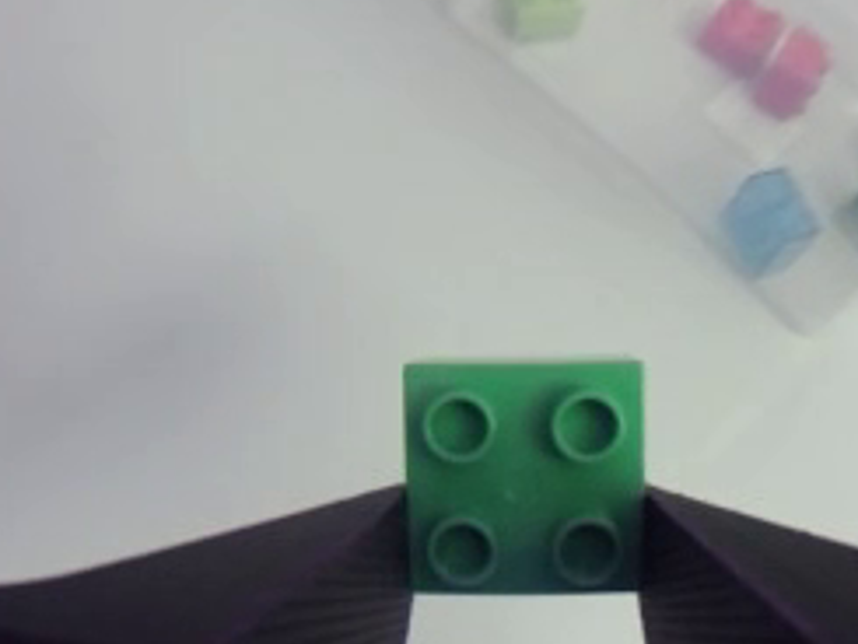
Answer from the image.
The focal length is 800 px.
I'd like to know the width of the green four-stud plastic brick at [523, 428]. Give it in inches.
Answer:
1.1
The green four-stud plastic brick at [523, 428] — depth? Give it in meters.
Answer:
0.096
